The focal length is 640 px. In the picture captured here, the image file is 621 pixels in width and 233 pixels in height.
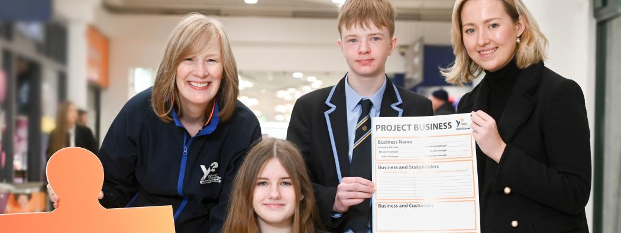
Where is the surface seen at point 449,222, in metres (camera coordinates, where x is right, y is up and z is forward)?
(0.39, -0.30, 1.80)

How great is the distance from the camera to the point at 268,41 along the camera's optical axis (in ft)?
26.3

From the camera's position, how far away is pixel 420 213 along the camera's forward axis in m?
1.82

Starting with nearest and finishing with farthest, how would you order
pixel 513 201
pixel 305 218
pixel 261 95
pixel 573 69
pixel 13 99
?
pixel 513 201
pixel 305 218
pixel 573 69
pixel 13 99
pixel 261 95

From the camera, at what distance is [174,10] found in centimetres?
759

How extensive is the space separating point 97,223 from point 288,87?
21.8ft

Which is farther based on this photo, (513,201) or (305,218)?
(305,218)

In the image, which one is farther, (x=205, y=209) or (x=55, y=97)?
(x=55, y=97)

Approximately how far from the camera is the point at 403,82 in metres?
8.64

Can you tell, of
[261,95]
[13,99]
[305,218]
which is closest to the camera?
[305,218]

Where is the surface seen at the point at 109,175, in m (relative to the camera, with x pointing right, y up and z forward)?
(-0.67, -0.19, 2.10)

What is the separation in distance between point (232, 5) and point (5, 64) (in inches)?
101

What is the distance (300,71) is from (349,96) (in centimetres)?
619

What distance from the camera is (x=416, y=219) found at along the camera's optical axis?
1.82 metres

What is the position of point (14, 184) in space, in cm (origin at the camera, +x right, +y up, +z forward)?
(-292, -67, 628)

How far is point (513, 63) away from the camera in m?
1.84

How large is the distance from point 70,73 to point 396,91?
5756mm

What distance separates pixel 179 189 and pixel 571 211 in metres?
1.19

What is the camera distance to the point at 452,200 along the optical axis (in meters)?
1.80

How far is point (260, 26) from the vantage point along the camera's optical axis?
25.6 ft

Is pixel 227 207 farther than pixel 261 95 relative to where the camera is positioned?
No

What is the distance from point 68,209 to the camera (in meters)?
1.63

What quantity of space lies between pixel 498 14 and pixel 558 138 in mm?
391
